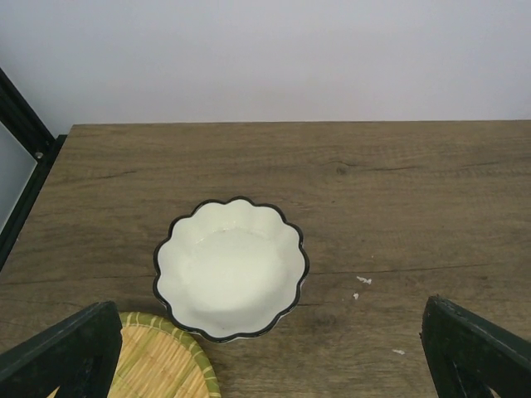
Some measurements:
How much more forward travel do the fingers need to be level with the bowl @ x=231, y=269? 19.7cm
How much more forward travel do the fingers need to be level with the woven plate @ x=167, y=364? 11.8cm
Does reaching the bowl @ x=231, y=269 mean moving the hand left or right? Left
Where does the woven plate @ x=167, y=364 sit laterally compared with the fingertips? Left: 8.7cm
